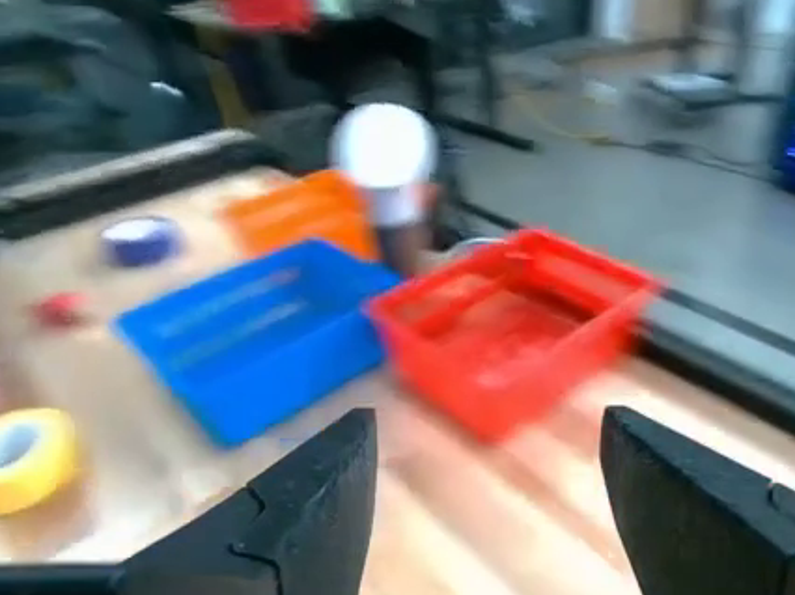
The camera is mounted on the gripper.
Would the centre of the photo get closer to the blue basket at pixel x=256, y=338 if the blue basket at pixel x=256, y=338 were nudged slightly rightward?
yes

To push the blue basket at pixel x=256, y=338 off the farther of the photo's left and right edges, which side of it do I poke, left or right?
left

